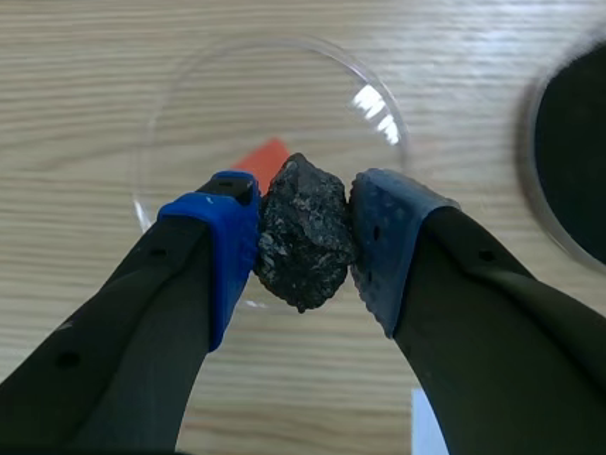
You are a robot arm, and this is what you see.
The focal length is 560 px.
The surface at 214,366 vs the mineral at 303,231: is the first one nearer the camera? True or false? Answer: false
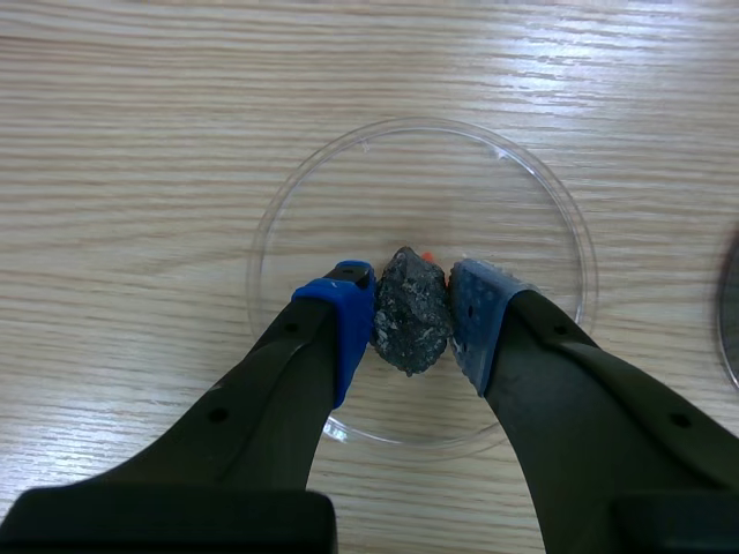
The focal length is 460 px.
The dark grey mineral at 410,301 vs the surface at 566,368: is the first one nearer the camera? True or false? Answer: false
